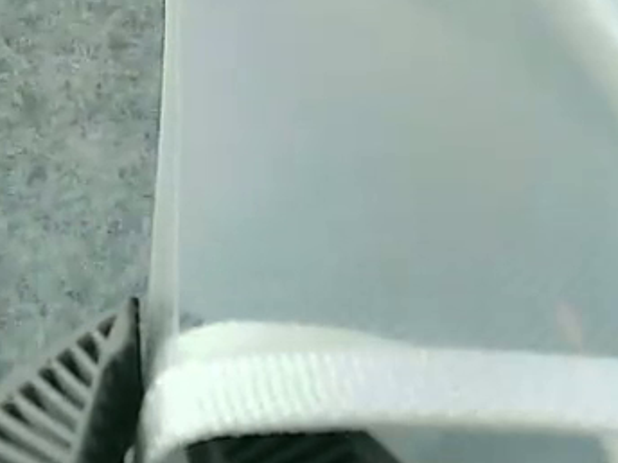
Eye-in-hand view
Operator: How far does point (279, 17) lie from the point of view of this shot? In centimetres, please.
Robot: 24.2 centimeters
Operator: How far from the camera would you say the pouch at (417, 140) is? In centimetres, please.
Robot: 23.3 centimeters
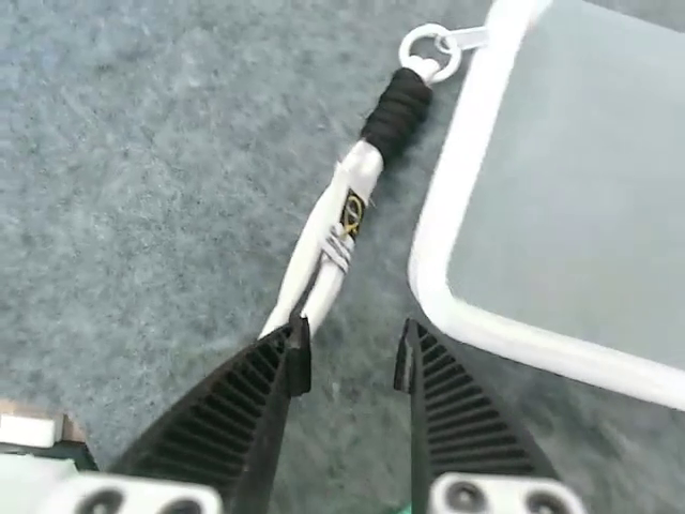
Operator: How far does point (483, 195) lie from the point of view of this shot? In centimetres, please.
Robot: 18.5 centimeters
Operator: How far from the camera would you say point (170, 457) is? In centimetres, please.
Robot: 8.3 centimeters
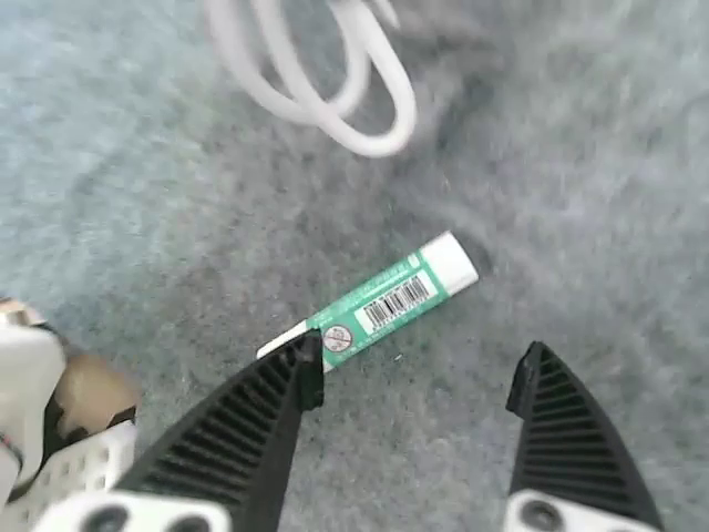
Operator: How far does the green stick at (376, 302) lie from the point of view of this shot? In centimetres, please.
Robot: 17.2 centimeters
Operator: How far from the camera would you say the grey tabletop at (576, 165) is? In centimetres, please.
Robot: 18.1 centimeters
